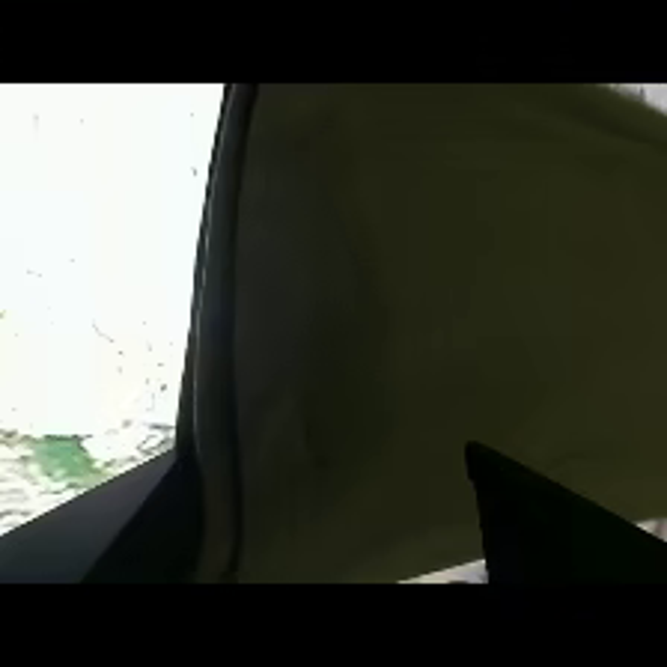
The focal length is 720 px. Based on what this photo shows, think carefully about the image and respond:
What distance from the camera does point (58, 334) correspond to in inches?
7.67

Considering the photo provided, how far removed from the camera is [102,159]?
0.195 m

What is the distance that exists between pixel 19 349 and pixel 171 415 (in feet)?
0.165

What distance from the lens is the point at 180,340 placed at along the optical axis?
21.6 centimetres

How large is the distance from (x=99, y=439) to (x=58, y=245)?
2.23 inches

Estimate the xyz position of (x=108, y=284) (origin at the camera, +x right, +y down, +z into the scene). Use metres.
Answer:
(-0.057, -0.017, 0.201)

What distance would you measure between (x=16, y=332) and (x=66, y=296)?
0.64 inches

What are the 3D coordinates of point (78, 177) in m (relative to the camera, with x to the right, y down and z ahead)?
(-0.063, -0.045, 0.193)

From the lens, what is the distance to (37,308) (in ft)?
0.626

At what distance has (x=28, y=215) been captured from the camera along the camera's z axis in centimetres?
18.7

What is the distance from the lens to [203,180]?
0.694 ft

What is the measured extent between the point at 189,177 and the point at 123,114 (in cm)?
2.5

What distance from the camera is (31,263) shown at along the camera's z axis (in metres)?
0.189

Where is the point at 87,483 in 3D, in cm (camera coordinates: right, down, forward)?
(-6.5, 4.0, 20.7)

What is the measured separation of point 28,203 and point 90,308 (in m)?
0.032

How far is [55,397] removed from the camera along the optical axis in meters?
0.197

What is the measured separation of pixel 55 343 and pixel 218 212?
61mm

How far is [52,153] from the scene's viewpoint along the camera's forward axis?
18.8 centimetres
